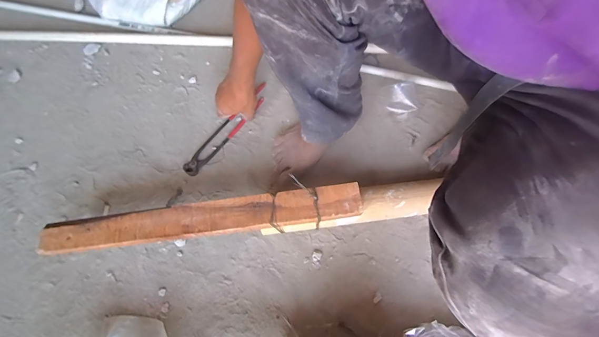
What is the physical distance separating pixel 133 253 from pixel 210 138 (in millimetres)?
271

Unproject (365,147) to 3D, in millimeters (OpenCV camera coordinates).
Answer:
(142, -46, 652)

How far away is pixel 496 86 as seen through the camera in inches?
12.40

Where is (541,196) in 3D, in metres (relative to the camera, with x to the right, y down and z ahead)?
(0.178, 0.021, 0.222)

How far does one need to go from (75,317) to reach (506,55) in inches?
28.69

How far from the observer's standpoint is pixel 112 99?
2.266 ft

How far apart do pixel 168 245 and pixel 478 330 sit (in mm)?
519

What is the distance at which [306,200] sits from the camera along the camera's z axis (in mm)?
512

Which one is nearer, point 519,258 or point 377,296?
point 519,258

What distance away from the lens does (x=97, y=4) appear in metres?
0.763

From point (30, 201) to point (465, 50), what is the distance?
2.577 ft

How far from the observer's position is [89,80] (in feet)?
2.338

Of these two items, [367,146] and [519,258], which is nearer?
[519,258]

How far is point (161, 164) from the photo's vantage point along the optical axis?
64.2 centimetres

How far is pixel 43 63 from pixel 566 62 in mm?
973

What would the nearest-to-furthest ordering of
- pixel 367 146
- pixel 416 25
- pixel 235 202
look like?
pixel 416 25 < pixel 235 202 < pixel 367 146

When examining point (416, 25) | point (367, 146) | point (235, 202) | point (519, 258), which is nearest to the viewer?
point (519, 258)

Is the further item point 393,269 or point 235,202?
point 393,269

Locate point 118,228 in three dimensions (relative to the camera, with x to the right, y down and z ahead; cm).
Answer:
(-30.3, 10.1, 50.6)

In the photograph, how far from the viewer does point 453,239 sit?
0.247 m

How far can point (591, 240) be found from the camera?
7.78 inches

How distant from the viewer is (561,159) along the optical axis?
232 mm

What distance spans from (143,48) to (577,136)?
0.812m
